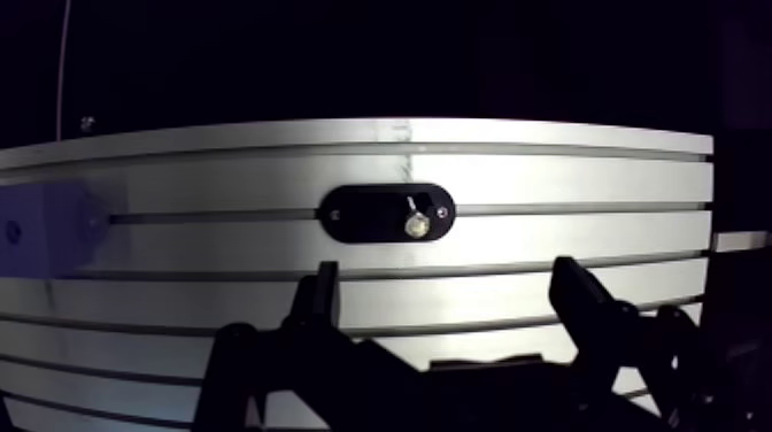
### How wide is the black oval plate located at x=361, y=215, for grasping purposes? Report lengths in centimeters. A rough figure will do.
Roughly 4 cm.

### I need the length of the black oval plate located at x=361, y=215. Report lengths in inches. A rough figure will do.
Roughly 4 in at its longest.

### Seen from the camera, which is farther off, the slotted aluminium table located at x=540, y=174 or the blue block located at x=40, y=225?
I think the slotted aluminium table.

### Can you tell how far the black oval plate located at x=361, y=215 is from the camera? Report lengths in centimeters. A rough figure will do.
About 34 cm from the camera.

